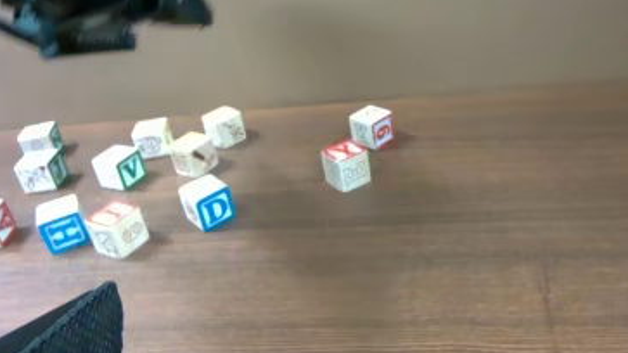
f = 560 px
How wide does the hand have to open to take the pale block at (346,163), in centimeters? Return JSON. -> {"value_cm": 4}
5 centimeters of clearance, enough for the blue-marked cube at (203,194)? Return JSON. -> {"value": true}
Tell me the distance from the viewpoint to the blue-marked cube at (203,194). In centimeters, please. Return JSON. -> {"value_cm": 44}
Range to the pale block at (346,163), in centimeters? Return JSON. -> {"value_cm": 46}
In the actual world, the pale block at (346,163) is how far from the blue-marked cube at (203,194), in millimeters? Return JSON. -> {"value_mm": 115}
